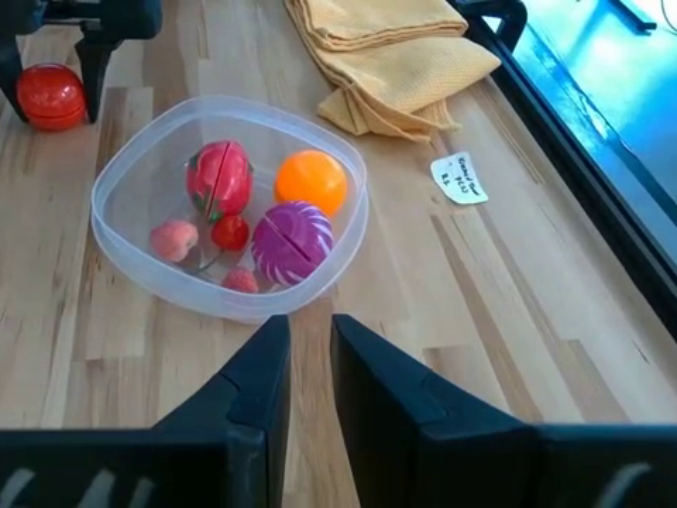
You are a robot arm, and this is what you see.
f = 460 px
Could you estimate how far the red tomato seen at (50, 96) is from the camera? [inches]
Answer:
15 inches
Check whether the width of the red tomato seen at (50, 96) is under 4 inches.
Answer:
yes
